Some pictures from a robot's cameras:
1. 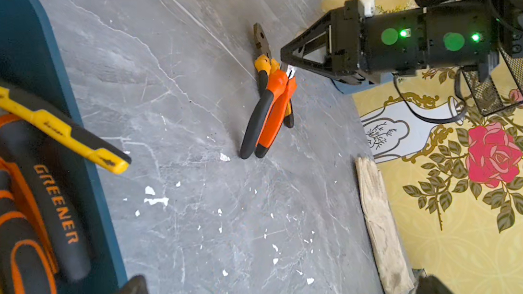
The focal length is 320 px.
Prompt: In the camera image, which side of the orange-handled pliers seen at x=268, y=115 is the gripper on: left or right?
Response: right

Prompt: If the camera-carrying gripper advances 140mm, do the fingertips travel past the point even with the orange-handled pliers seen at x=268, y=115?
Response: No

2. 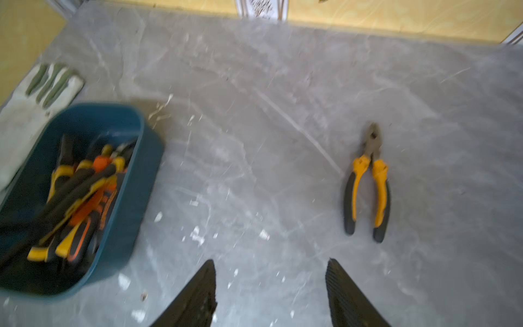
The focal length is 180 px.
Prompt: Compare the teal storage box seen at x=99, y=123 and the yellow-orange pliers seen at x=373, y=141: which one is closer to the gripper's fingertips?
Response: yellow-orange pliers

